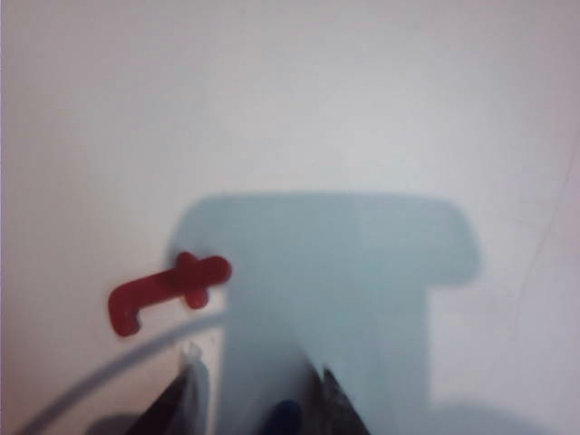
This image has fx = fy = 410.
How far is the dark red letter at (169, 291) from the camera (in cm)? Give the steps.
Real size ≈ 3.3 cm
Edge pixels: (111, 323), (226, 261)
Size in pixels = √((226 - 111)² + (323 - 261)²) = 131 px
Depth = focal length × real size / size in pixels = 410 × 3.3 / 131 = 10.3 cm
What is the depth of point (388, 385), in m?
0.106
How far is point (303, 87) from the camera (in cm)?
12.1
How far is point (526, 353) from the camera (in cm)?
10.8
